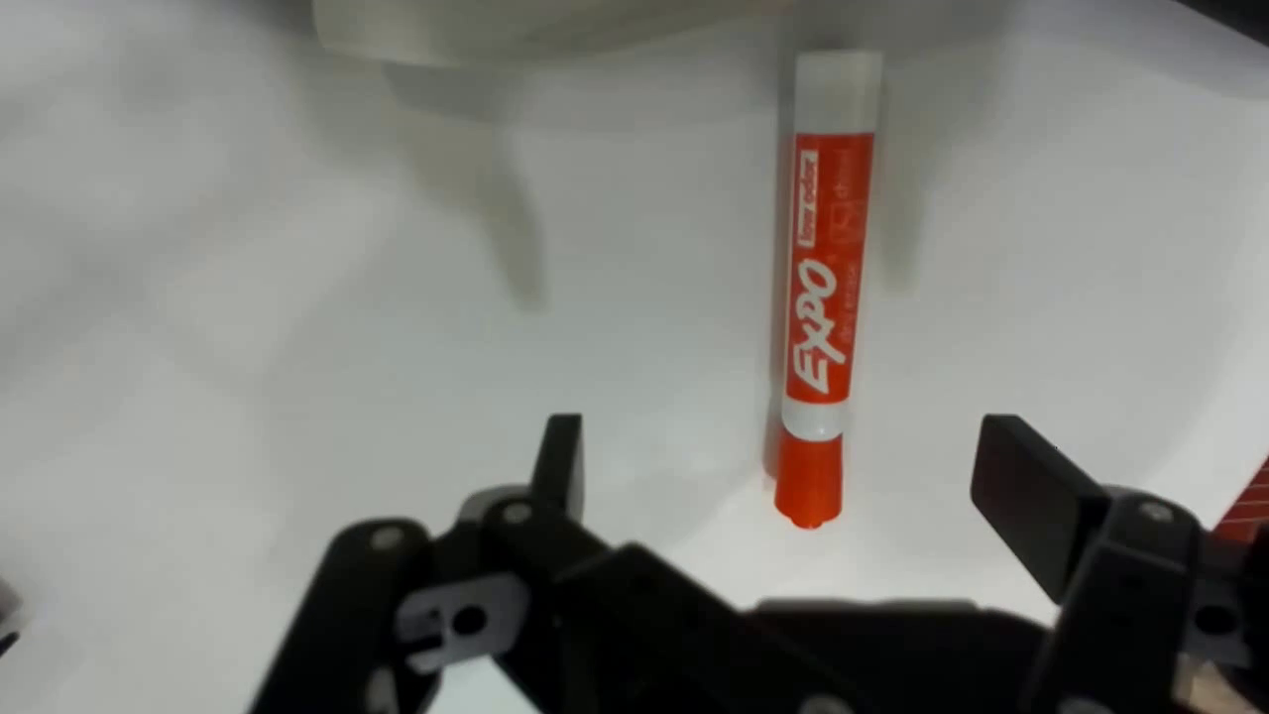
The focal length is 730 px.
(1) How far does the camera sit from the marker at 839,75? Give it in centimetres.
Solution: 15.7 centimetres
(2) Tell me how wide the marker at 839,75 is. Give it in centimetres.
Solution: 1.6 centimetres
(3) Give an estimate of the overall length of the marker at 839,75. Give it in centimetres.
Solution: 12.0 centimetres
